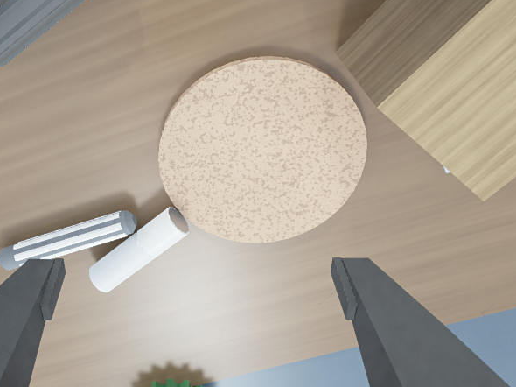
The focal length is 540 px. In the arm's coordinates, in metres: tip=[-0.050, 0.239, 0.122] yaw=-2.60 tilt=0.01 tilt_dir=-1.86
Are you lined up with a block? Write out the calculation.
Block: at (465, 67)
Going straight down, the gripper lands at: (194, 125)
Error right in the image: about 0.077 m
Error up in the image: about 0.039 m
Image right, in the arm's axes = (cos(yaw), sin(yaw)) = (cos(-2.60), sin(-2.60)) = (-0.857, -0.516)
Image up, in the arm's axes = (-sin(yaw), cos(yaw)) = (0.516, -0.857)
Move = error right * image right + error up * image up = 0.077 * (-0.857, -0.516) + 0.039 * (0.516, -0.857) = (-0.046, -0.073) m
Target = tip + move = (-0.050, 0.239) + (-0.046, -0.073) = (-0.096, 0.166) m
Length of the move = sqrt((-0.046)^2 + (-0.073)^2) = 0.086 m
Lined up (within 0.02 m)? 0.086 >= 0.02, so no
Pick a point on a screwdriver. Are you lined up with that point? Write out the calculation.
Screwdriver: at (30, 11)
Going straight down, the gripper lands at: (194, 125)
Error right in the image: about -0.054 m
Error up in the image: about 0.048 m
Image right, in the arm's axes = (cos(yaw), sin(yaw)) = (cos(-2.60), sin(-2.60)) = (-0.857, -0.516)
Image up, in the arm's axes = (-sin(yaw), cos(yaw)) = (0.516, -0.857)
Move = error right * image right + error up * image up = -0.054 * (-0.857, -0.516) + 0.048 * (0.516, -0.857) = (0.071, -0.013) m
Target = tip + move = (-0.050, 0.239) + (0.071, -0.013) = (0.021, 0.226) m
Length of the move = sqrt(0.071^2 + (-0.013)^2) = 0.072 m
Lined up (within 0.02 m)? 0.072 >= 0.02, so no
